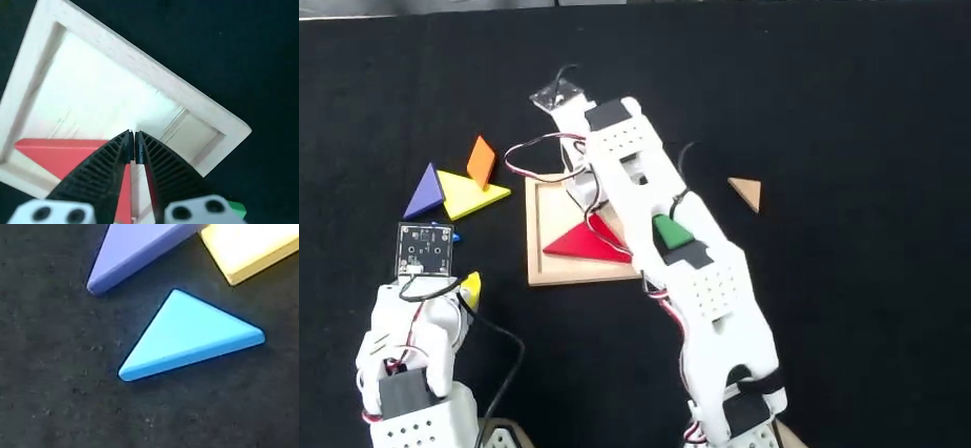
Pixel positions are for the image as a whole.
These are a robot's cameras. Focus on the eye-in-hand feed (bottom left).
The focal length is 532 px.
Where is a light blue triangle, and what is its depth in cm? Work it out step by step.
Location: (188, 337)
Endpoints: (173, 290), (193, 363)
Apparent span = sqrt((193 - 173)^2 + (363 - 290)^2) = 76 px
Actual span ≈ 2.6 cm
Distance from the camera = focal length * actual span / apparent span = 532 * 2.6 / 76 = 18.2 cm
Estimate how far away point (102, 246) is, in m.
0.19
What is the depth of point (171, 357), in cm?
17.0
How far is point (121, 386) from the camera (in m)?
0.18
